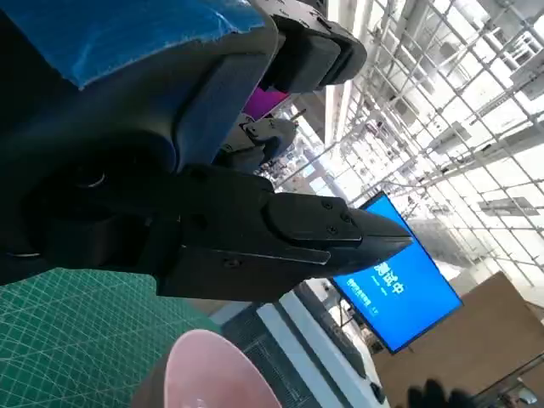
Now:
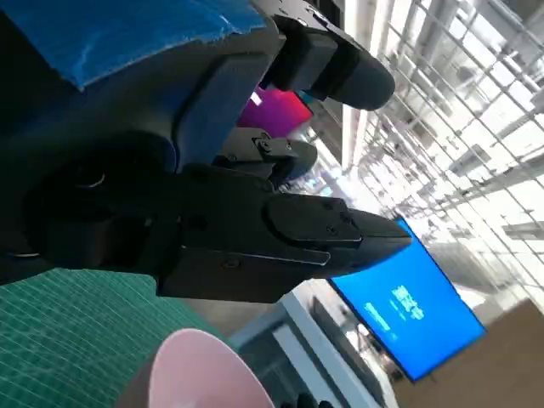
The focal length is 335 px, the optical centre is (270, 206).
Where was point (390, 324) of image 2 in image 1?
[371, 298]
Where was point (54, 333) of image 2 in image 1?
[16, 319]
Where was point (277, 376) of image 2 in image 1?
[262, 352]
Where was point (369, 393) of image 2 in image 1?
[353, 369]
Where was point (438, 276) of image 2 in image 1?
[418, 252]
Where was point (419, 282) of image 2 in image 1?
[400, 258]
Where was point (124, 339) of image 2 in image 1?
[97, 322]
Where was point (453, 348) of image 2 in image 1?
[431, 320]
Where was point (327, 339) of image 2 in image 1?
[310, 315]
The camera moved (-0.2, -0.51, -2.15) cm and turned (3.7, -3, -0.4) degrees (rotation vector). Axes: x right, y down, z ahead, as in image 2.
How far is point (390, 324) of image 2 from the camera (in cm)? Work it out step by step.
Same point in image 1: (371, 298)
Lens distortion: small
Corrected for the turn = (371, 298) rotated by (-3.7, 3, 0.4) degrees = (392, 324)
Disparity in x = 392 - 390 = 2 px, too small to triangulate
Depth by eye ≈ 117.5 cm
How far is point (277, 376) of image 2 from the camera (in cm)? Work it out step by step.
Same point in image 1: (262, 352)
Lens distortion: small
Corrected for the turn = (262, 352) rotated by (-3.7, 3, 0.4) degrees = (278, 379)
Disparity in y = 379 - 376 = 3 px, too small to triangulate
Depth by eye ≈ 124.8 cm
